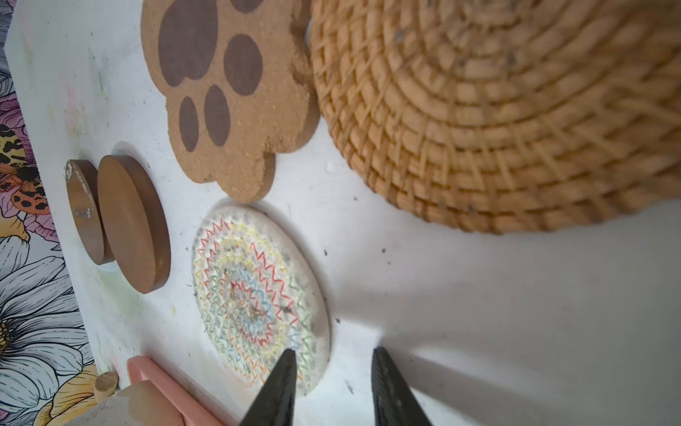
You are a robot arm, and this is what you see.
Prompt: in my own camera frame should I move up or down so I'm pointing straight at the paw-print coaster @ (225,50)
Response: Up

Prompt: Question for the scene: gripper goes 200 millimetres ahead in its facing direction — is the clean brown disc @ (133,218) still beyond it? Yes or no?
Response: No

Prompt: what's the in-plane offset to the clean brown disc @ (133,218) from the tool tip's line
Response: Left 150 millimetres and up 11 millimetres

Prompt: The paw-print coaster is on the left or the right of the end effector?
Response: Left

